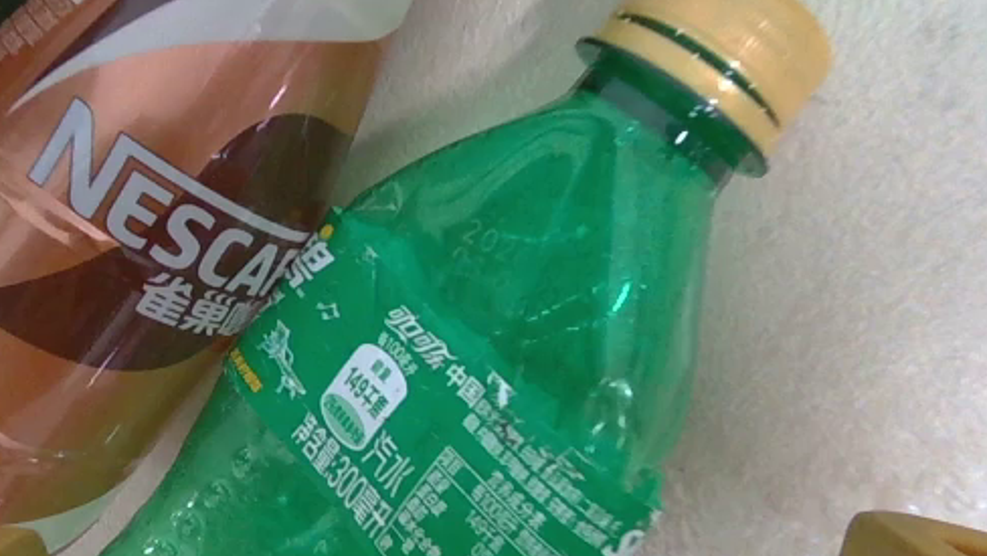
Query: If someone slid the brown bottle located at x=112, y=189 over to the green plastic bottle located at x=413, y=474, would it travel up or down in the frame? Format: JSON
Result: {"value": "down"}
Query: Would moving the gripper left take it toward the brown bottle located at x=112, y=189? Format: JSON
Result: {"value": true}
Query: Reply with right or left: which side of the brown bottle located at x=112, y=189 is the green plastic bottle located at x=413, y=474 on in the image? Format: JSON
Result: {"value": "right"}
